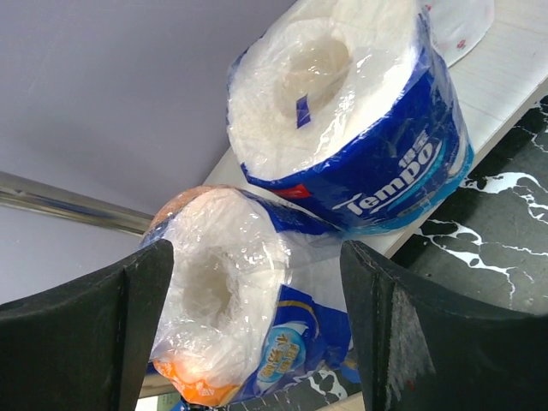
Query: What's the depth of the blue-and-white wrapped roll at <232, 309> in this frame?
Result: The blue-and-white wrapped roll at <232, 309> has a depth from the camera of 6.1 inches.
Query: Compare the depth of point <489, 116> and point <370, 378>. Which is farther?
Result: Out of point <489, 116> and point <370, 378>, the one further from the camera is point <489, 116>.
Query: Give the depth of point <259, 68> relative to the camera.
Result: The depth of point <259, 68> is 6.8 inches.
Query: Estimate the camera's range to point <339, 384>.
Result: Point <339, 384> appears at a camera distance of 11.2 inches.
Query: If I drew a straight line from the blue-and-white wrapped roll at <232, 309> to point <370, 378>, how long would it be?
Result: In the real scene, the blue-and-white wrapped roll at <232, 309> and point <370, 378> are separated by 2.7 inches, point to point.
Query: So how far away from us is point <512, 206> in this picture?
Result: The camera is separated from point <512, 206> by 9.6 inches.
Query: If I'm looking through this camera, how far away is point <54, 192>?
Result: The z-distance from the camera to point <54, 192> is 10.7 inches.
